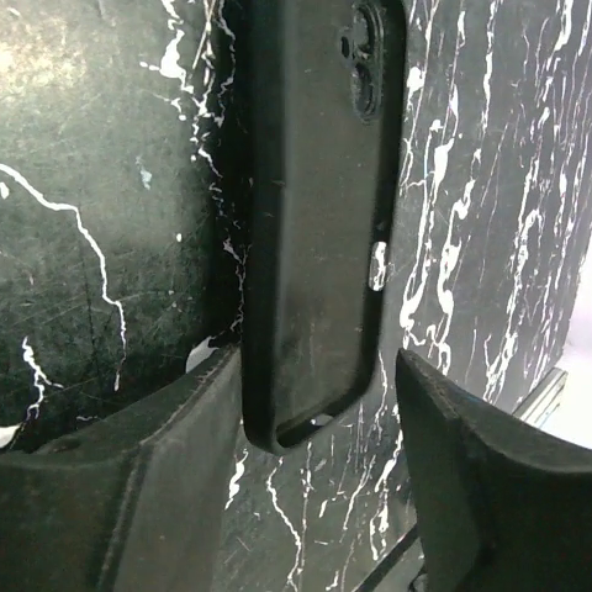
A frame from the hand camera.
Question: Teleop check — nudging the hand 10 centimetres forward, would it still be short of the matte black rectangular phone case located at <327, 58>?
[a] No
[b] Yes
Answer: a

